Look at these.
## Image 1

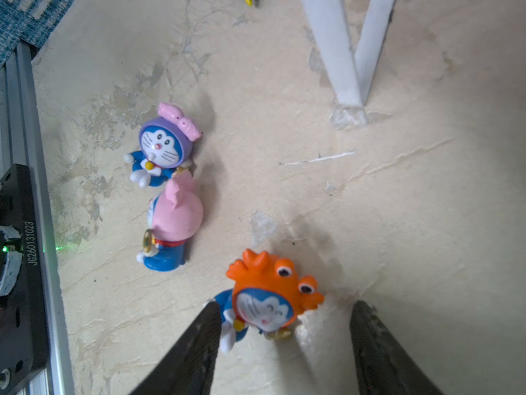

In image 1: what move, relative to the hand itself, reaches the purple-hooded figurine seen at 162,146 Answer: 6.9 cm to the left, 4.6 cm up and 6.7 cm forward.
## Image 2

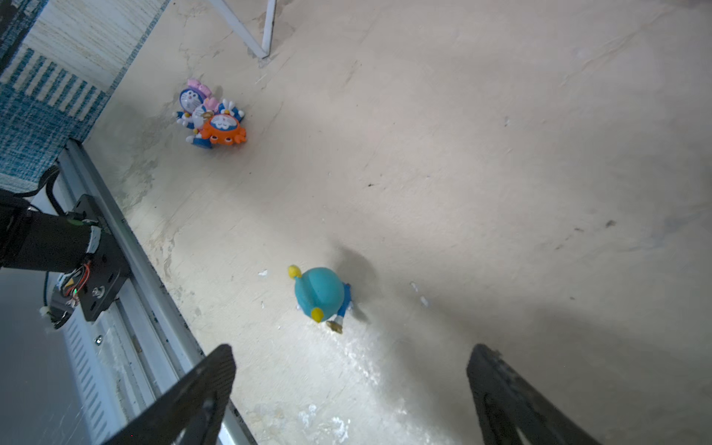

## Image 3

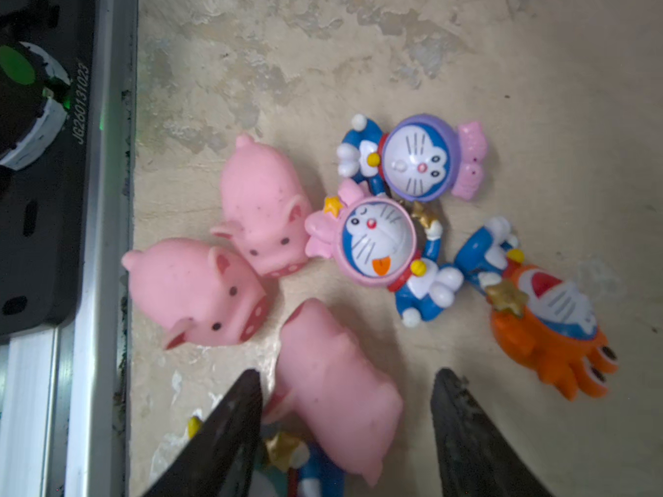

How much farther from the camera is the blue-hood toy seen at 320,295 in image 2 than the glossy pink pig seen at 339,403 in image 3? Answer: 4.6 cm.
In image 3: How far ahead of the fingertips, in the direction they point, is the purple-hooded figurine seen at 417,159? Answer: 4.1 cm.
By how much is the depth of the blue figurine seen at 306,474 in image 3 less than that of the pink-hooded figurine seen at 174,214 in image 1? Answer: 2.2 cm.
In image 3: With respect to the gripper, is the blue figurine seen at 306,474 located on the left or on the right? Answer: Left.
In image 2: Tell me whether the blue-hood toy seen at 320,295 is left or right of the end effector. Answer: Left.
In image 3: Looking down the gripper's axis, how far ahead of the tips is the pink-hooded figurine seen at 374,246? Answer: 2.5 cm.
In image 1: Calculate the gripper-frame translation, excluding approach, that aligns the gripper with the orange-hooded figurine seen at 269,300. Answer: 0.6 cm to the left and 1.3 cm up.
